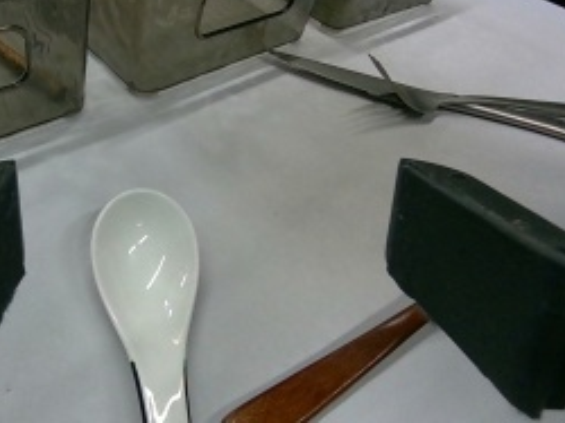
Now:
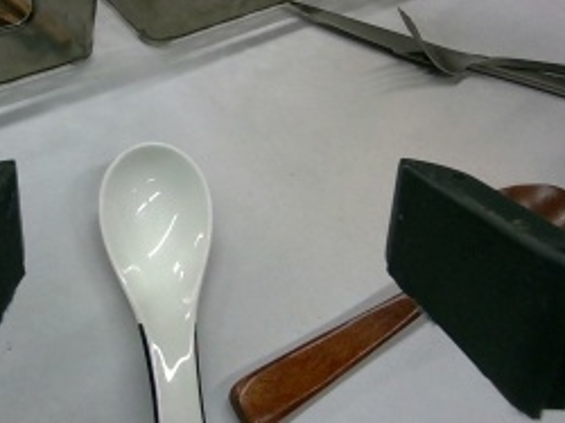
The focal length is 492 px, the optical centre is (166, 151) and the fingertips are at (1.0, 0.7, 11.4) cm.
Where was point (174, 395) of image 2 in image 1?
out of view
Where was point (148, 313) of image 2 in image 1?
[139, 351]
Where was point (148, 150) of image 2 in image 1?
[136, 196]
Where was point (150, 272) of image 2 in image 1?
[140, 312]
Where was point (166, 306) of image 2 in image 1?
[156, 344]
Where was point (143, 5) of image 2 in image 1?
[131, 60]
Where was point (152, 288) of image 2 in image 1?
[143, 327]
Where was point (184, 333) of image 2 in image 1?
[174, 369]
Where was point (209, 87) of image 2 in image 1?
[194, 134]
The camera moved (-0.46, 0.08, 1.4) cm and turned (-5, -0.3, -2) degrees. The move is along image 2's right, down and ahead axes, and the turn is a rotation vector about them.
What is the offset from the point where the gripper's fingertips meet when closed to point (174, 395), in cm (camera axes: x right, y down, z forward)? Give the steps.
Match in image 1: out of view, so can't triangulate
Depth ≈ 14.4 cm
Right of the camera = (x - centre x) * depth / focal length = (174 - 166) * 14.4 / 492 = 0.2 cm
Down from the camera = (y - centre y) * depth / focal length = (395 - 151) * 14.4 / 492 = 7.1 cm
From the fingertips = (right, down, depth) - fingertips = (0.2, 7.1, 14.4) - (1.0, 0.7, 11.4) = (-0.8, 6.4, 3.0) cm
Would the fingertips close on that exact spot? no
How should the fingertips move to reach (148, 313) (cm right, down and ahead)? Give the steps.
Match in image 1: (139, 351)
Lens distortion: small
With the camera's turn undone = (139, 351) rotated by (5, 0.3, 2) degrees = (136, 302)
Disparity in x = 136 - 148 = -12 px
Pixels from centre = 136 - 166 = -30 px
Depth = (focal length * move right - pixels from centre * move ahead) / disparity = (492 * (-0.46) - (-30) * 1.4) / (-12) = (-226.32 - (-42)) / (-12) = -184.32 / (-12) = 15.4 cm
Right of the camera = (x - centre x) * depth / focal length = (148 - 166) * 15.4 / 492 = -0.6 cm
Down from the camera = (y - centre y) * depth / focal length = (313 - 151) * 15.4 / 492 = 5.1 cm
From the fingertips = (right, down, depth) - fingertips = (-0.6, 5.1, 15.4) - (1.0, 0.7, 11.4) = (-1.6, 4.4, 4.0) cm
Would the fingertips close on that exact spot? no
